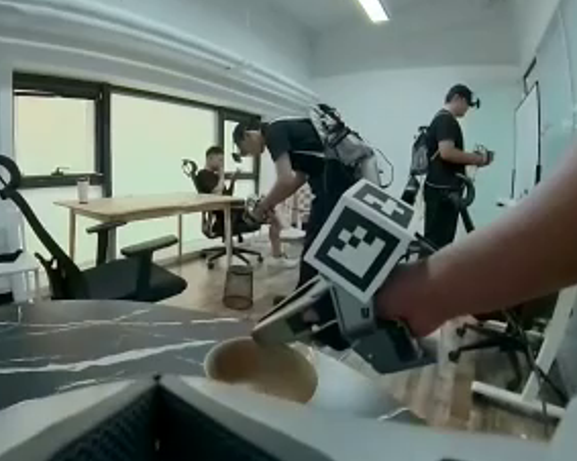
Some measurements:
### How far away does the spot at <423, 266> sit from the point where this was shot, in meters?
Approximately 0.298 m.

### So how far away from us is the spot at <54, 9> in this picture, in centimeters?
Approximately 119.4 cm.

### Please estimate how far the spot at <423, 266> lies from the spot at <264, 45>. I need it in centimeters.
Approximately 416.8 cm.

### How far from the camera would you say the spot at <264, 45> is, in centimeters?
Approximately 371.1 cm.

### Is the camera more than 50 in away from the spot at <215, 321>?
No.

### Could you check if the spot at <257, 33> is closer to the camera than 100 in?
No.

